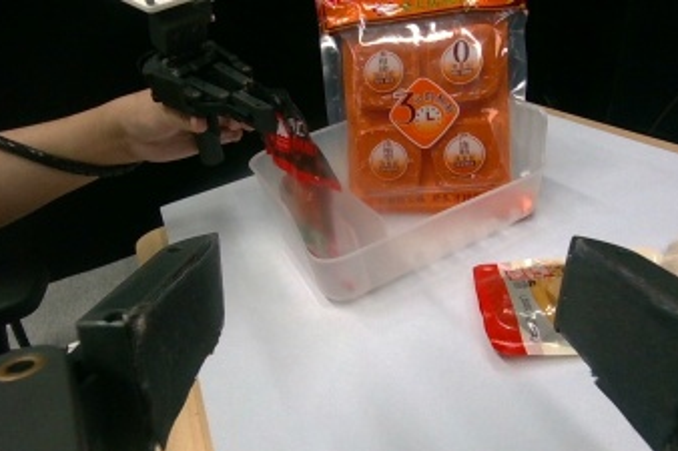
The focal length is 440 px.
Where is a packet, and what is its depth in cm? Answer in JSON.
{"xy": [426, 67], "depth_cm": 38.3}
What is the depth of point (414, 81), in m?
0.387
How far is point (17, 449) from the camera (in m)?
0.046
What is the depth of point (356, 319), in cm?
33.3
